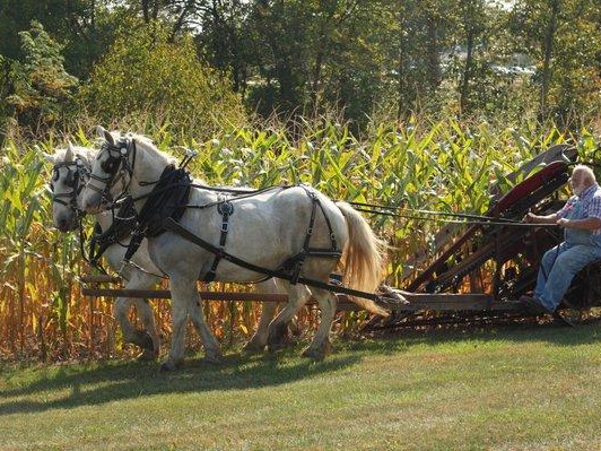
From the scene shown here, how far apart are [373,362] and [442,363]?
735 millimetres

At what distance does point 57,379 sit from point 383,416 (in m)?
4.29

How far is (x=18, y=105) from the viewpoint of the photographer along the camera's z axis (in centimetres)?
3282

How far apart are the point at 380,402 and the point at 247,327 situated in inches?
170

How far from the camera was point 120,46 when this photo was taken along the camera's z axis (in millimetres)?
31921

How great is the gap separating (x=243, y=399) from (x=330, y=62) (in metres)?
31.4

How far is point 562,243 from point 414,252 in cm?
181

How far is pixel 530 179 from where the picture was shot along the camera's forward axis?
1300 cm

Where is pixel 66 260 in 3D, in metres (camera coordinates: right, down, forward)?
(-2.35, 0.35, 13.32)

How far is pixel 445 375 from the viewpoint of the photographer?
11.0 metres

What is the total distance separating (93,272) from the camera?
539 inches

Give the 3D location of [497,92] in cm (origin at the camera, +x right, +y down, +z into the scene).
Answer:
(564, -381, 3791)

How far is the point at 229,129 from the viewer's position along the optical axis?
15.8m

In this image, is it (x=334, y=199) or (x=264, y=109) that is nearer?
(x=334, y=199)

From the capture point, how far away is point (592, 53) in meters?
37.8

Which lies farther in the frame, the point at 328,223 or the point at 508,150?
the point at 508,150

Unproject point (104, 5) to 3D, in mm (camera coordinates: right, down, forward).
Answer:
(-6743, -7580, 45728)

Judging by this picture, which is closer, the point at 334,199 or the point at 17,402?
the point at 17,402

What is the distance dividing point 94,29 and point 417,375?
113 ft

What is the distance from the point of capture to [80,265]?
44.9 feet

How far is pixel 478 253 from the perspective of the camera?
1331cm

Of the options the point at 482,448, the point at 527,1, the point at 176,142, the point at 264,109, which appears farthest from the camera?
the point at 264,109

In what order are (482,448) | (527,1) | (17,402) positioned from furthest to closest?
(527,1)
(17,402)
(482,448)
